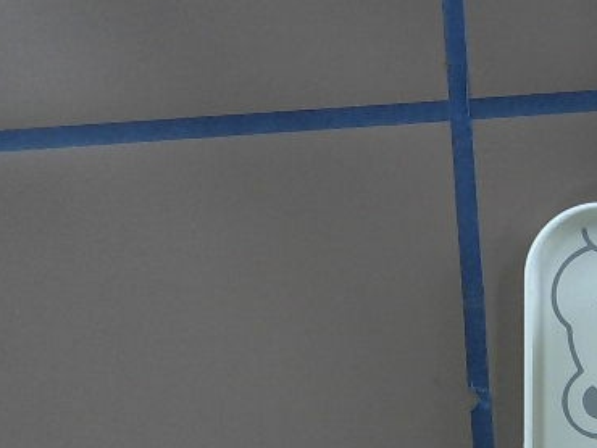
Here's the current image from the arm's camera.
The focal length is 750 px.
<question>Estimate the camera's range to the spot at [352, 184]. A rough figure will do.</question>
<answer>35 centimetres.</answer>
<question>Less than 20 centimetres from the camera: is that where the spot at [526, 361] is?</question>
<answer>No.</answer>
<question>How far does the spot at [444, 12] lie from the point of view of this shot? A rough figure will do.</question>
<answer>35 centimetres.</answer>
